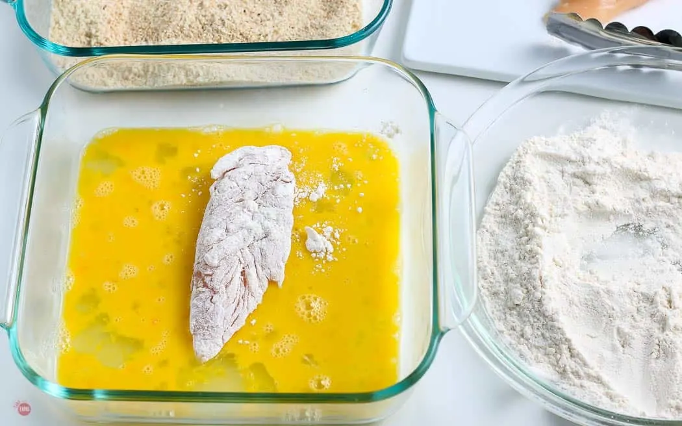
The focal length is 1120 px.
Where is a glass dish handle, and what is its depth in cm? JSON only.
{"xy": [454, 224], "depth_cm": 59.4}
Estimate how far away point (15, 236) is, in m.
0.588
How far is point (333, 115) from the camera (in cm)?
66.3
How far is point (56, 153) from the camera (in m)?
0.640
